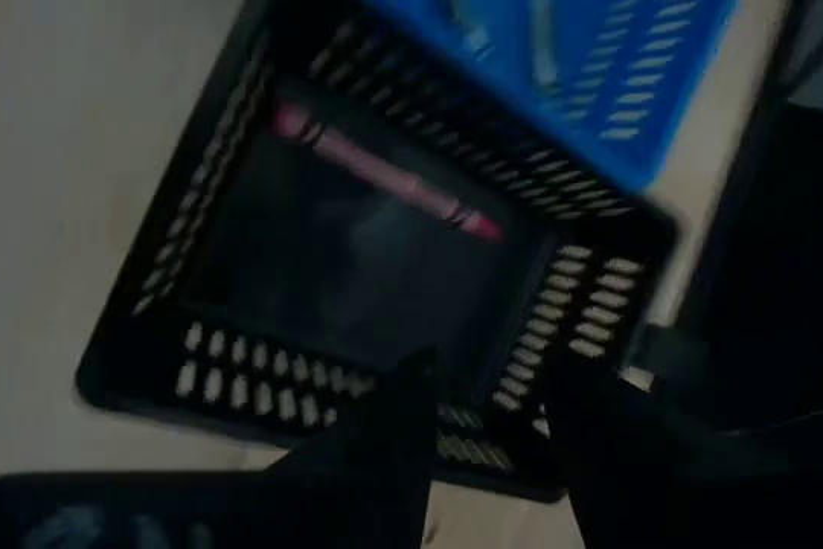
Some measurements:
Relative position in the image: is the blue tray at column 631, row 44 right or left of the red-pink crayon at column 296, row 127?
right
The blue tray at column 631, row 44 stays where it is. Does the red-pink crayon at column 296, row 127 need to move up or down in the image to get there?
up
